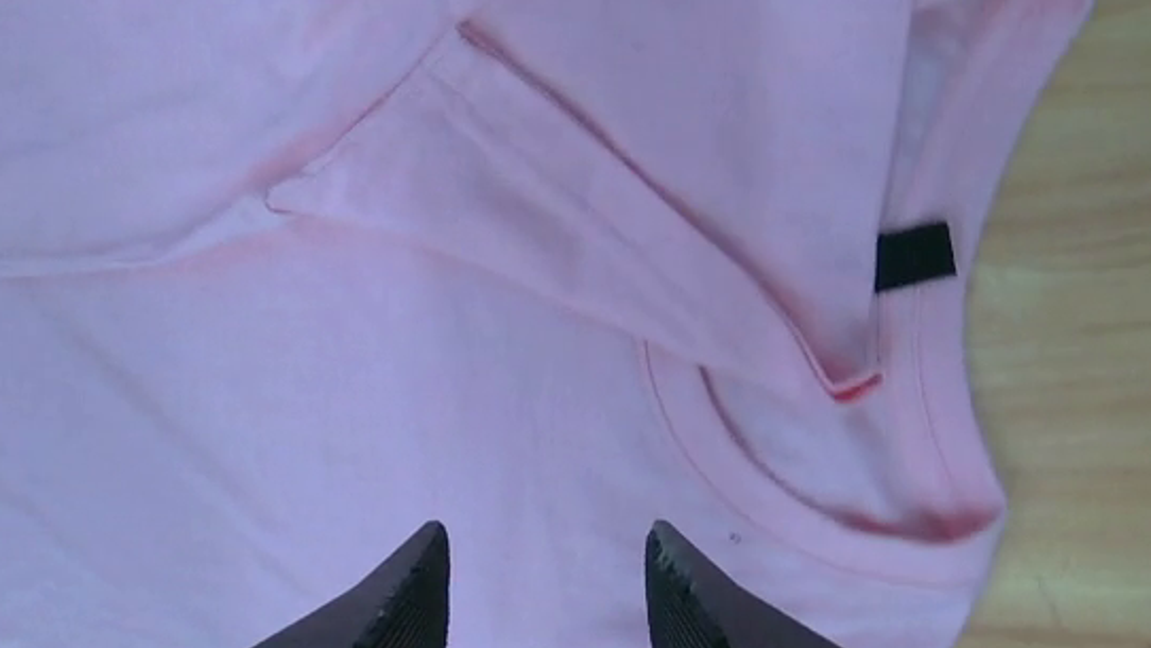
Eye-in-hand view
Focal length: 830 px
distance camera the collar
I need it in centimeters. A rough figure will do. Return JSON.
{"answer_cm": 26}

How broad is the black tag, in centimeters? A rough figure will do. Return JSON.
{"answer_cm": 2}

